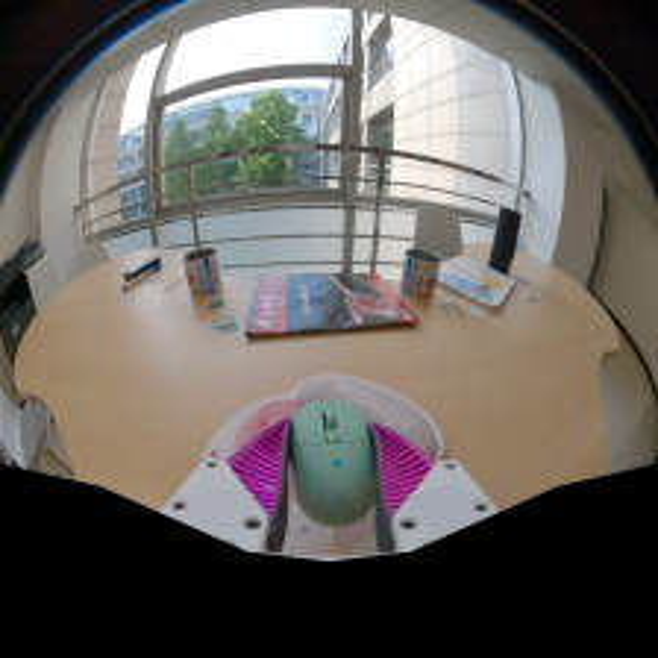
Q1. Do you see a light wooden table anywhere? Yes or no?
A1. yes

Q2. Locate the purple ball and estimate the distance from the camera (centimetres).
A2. I can't answer that: there isn't a purple ball in the photo.

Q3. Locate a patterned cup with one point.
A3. (204, 274)

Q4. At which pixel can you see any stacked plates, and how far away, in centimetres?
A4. I don't see the stacked plates anywhere in the frame.

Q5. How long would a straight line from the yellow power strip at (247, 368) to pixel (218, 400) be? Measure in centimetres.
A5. I can't find the yellow power strip in this picture.

